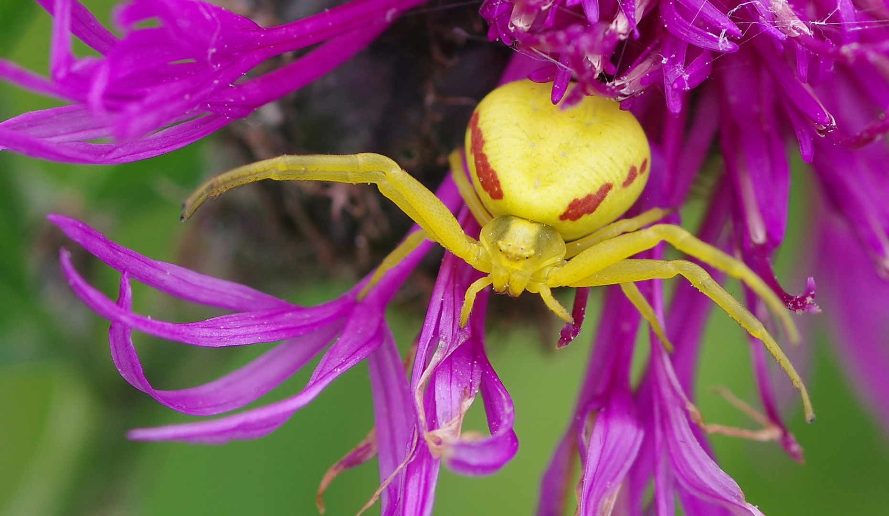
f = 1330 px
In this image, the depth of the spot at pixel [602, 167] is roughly 1.7 inches.
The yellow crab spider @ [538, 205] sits 1.7 inches from the camera.
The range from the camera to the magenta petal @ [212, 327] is 1.7 inches.
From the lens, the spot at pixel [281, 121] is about 2.2 inches away.
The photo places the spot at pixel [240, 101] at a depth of 1.8 inches.
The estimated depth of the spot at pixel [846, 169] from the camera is 2.0 inches.
